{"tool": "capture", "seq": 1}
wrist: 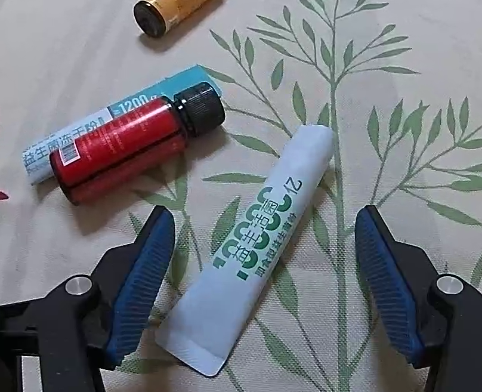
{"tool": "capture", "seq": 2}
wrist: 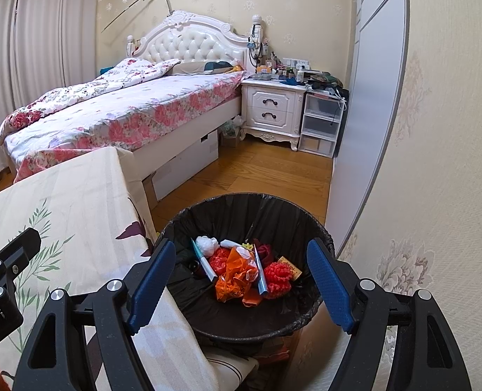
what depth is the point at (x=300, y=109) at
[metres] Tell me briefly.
It's roughly 1.608 m from the lens.

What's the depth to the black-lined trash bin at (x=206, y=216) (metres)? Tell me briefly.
0.409 m or so.

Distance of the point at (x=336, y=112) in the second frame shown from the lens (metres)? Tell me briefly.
About 1.537 m.

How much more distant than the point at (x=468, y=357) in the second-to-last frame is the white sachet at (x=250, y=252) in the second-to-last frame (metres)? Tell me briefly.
My estimate is 0.062 m.

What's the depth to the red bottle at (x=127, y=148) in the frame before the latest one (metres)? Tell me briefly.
0.132 m.

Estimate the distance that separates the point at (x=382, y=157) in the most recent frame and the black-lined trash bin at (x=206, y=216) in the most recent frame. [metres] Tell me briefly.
0.362 m

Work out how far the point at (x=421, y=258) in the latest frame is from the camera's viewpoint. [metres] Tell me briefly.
Looks like 0.143 m.

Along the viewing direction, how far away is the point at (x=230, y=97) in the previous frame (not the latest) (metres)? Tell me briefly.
Looks like 0.164 m.

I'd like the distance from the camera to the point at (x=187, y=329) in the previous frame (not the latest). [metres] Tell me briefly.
The point at (x=187, y=329) in the previous frame (not the latest) sits about 0.115 m away.

